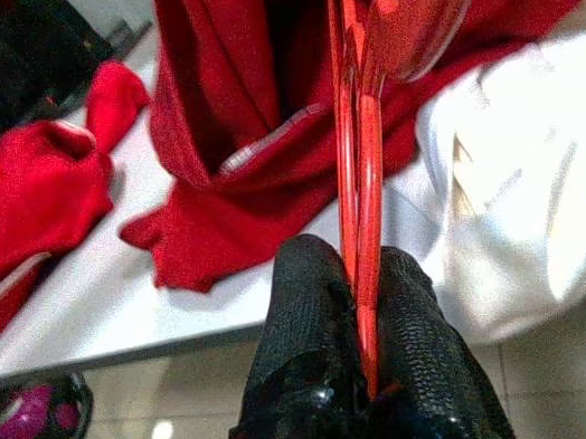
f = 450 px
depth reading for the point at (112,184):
54.7 centimeters
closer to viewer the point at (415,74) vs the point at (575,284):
the point at (415,74)
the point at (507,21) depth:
19.0 centimeters
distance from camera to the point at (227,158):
22.3 centimeters
